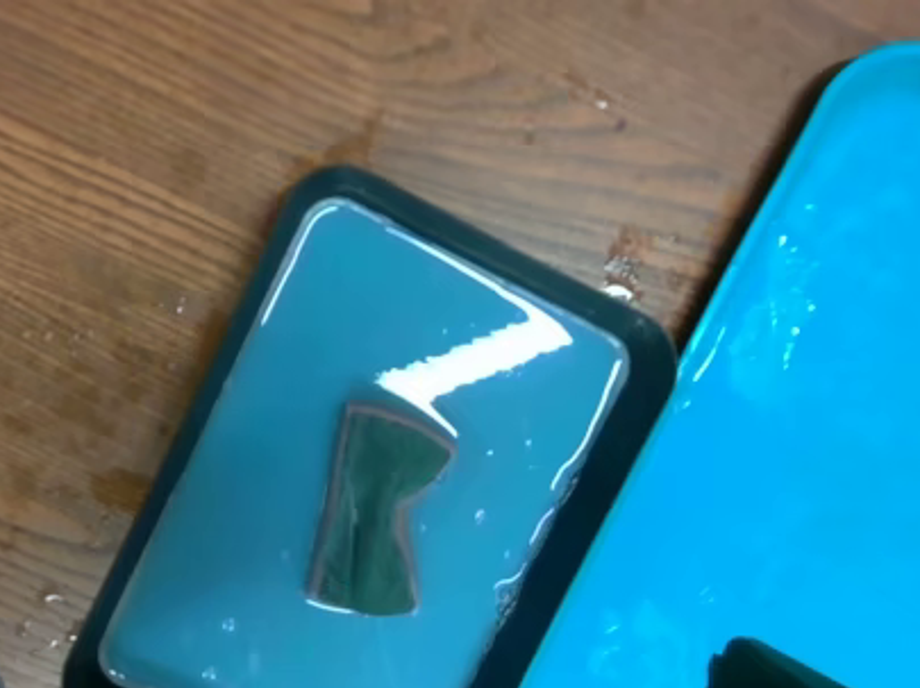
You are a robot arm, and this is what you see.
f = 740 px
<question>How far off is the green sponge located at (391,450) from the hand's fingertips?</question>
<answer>10.1 in</answer>
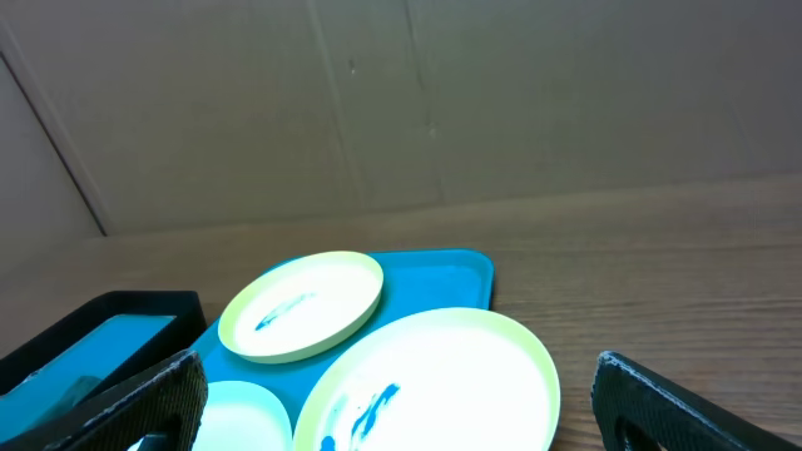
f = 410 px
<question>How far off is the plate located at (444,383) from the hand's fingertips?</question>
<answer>9.1 in</answer>
